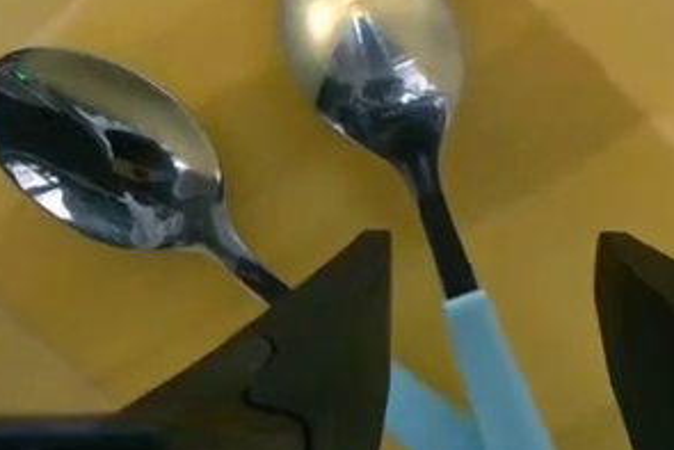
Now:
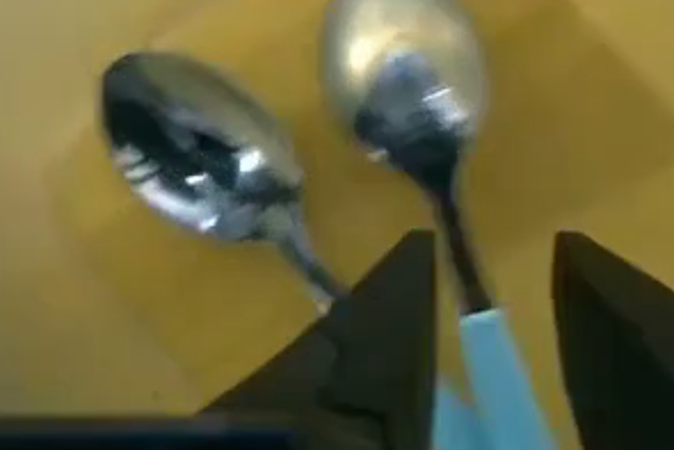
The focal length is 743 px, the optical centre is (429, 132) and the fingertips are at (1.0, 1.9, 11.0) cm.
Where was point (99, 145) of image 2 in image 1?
out of view
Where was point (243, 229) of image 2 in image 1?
[160, 236]
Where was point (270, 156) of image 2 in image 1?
[187, 153]
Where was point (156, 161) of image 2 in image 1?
[56, 168]
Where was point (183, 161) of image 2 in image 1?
[88, 166]
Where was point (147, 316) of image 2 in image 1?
[47, 328]
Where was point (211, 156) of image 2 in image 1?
[119, 159]
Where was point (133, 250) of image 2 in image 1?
[31, 262]
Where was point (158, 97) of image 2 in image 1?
[53, 98]
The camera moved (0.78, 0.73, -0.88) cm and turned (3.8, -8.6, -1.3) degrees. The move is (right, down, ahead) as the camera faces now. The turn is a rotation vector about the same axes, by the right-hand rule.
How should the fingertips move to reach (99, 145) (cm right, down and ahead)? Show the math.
Match in image 1: out of view, so can't triangulate
Estimated depth ≈ 15.2 cm
Right of the camera = (x − centre x) × depth / focal length = (99 − 429) × 15.2 / 743 = -6.8 cm
Down from the camera = (y − centre y) × depth / focal length = (145 − 132) × 15.2 / 743 = 0.3 cm
From the fingertips = (right, down, depth) − fingertips = (-6.8, 0.3, 15.2) − (1.0, 1.9, 11.0) = (-7.8, -1.6, 4.2) cm
Would the fingertips close on that exact spot? no
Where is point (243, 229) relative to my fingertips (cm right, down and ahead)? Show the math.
Match in image 1: (160, 236)
Lens distortion: small
Corrected for the turn = (160, 236) rotated by (-3.8, 8.6, 1.3) degrees = (276, 277)
Disparity in y = 277 − 229 = 48 px
Pixels from centre = 277 − 132 = 145 px
Depth = (focal length × move down − pixels from centre × move ahead) / disparity = (743 × 0.73 − 145 × (-0.88)) / 48 = (542.39 − (-127.6)) / 48 = 669.99 / 48 = 14.0 cm
Right of the camera = (x − centre x) × depth / focal length = (243 − 429) × 14.0 / 743 = -3.5 cm
Down from the camera = (y − centre y) × depth / focal length = (229 − 132) × 14.0 / 743 = 1.8 cm
From the fingertips = (right, down, depth) − fingertips = (-3.5, 1.8, 14.0) − (1.0, 1.9, 11.0) = (-4.5, -0.1, 3.0) cm
Would the fingertips close on that exact spot? no
